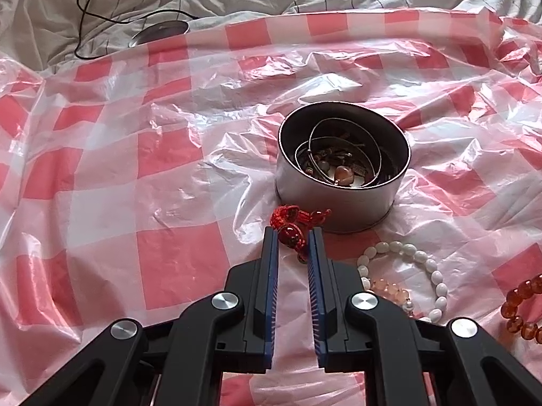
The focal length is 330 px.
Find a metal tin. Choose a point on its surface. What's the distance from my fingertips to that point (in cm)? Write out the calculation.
Where the fingertips would meet: at (286, 241), depth ~ 13.1 cm
Metal tin: at (344, 203), depth ~ 21.3 cm
Ahead = object depth - fingertip depth = 21.3 - 13.1 = 8.2 cm
Right of the fingertips ~ 3.8 cm
Down from the fingertips ~ -0.3 cm
Distance = sqrt(ahead**2 + right**2 + down**2) = sqrt(8.2**2 + 3.8**2 + (-0.3)**2) = 9.0 cm
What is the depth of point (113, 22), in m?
0.507
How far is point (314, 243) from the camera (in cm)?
11.2
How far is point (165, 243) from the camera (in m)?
0.198
